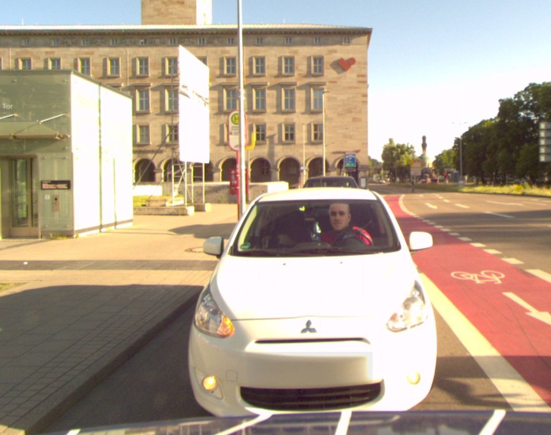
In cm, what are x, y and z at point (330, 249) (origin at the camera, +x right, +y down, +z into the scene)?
(58, 31, 451)

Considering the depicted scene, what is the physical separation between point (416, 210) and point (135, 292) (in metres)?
16.7

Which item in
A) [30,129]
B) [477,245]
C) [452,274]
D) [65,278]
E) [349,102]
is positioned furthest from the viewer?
[349,102]

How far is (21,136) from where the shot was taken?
40.1 ft

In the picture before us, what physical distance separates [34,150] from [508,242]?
39.2ft

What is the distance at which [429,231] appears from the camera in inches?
513

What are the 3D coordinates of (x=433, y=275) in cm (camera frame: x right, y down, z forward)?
(271, 99, 742)

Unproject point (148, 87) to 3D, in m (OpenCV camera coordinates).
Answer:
(-14.94, -16.08, 57.72)

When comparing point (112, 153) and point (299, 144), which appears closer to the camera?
point (112, 153)

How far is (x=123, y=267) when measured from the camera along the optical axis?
8.95 metres

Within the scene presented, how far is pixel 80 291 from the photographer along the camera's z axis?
23.8 feet

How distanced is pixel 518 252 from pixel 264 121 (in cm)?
4909

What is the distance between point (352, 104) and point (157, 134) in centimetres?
2427

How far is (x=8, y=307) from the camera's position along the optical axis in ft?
21.7

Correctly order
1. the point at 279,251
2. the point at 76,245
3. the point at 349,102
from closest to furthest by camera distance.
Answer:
the point at 279,251 < the point at 76,245 < the point at 349,102

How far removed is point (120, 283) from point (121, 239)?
5.65 meters

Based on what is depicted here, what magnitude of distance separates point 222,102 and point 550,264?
172 ft

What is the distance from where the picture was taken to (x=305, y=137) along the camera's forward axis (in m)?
55.3

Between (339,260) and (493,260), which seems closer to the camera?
(339,260)

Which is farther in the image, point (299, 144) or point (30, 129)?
point (299, 144)

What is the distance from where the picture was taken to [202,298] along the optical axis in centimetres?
330

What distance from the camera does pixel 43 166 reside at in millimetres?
12322

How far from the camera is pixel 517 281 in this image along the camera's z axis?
21.8 feet
